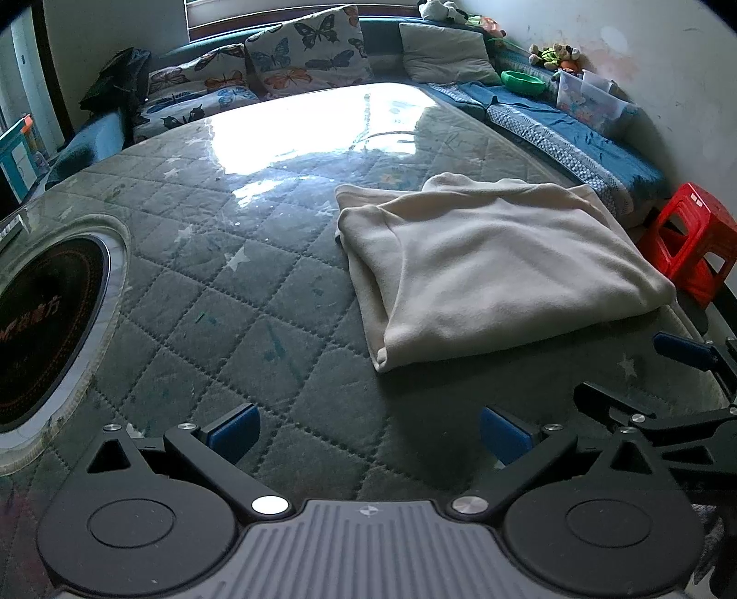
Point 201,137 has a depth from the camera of 39 centimetres.
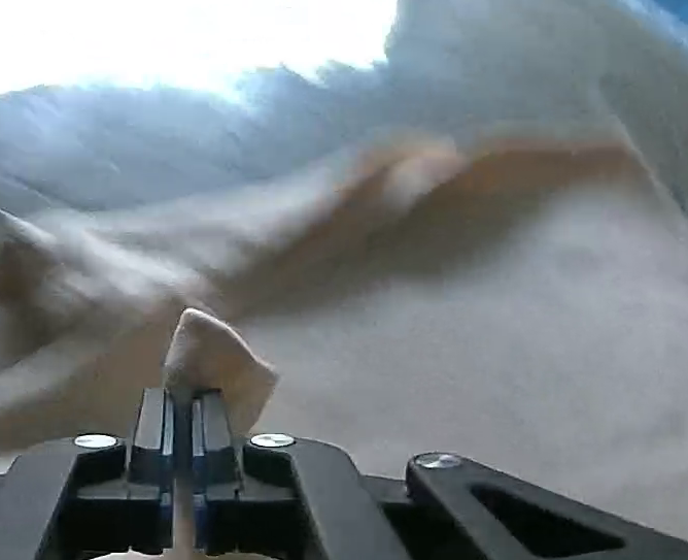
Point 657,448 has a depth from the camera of 23 centimetres.
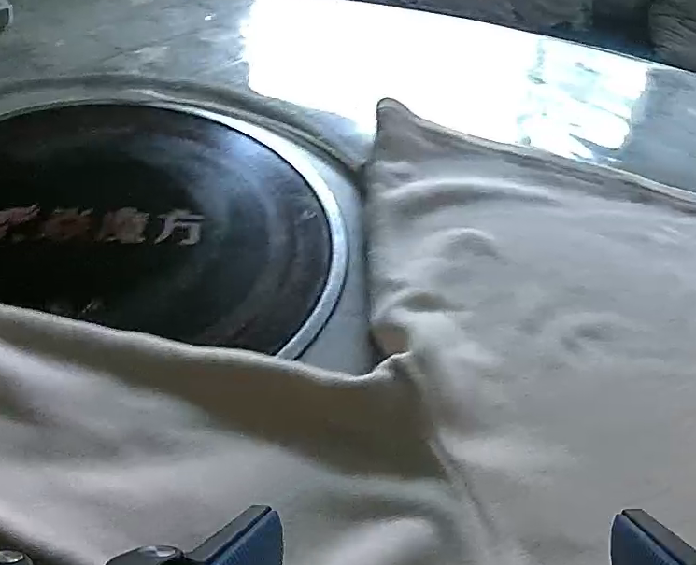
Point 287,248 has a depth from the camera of 30 centimetres.
